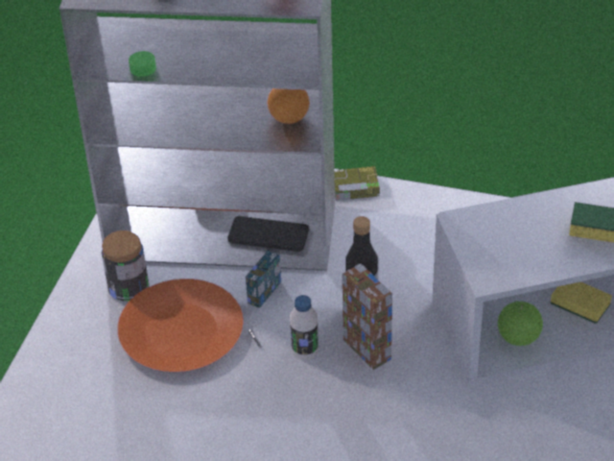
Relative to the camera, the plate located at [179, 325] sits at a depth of two hundred fifty-nine centimetres.
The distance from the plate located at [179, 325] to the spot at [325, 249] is thirty-one centimetres.
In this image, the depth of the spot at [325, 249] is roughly two hundred sixty-five centimetres.
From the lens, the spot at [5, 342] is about three hundred sixty-five centimetres away.
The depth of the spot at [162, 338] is two hundred fifty-seven centimetres.
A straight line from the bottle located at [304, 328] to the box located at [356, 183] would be forty-six centimetres long.
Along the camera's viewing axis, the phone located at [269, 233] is two hundred seventy-five centimetres out.
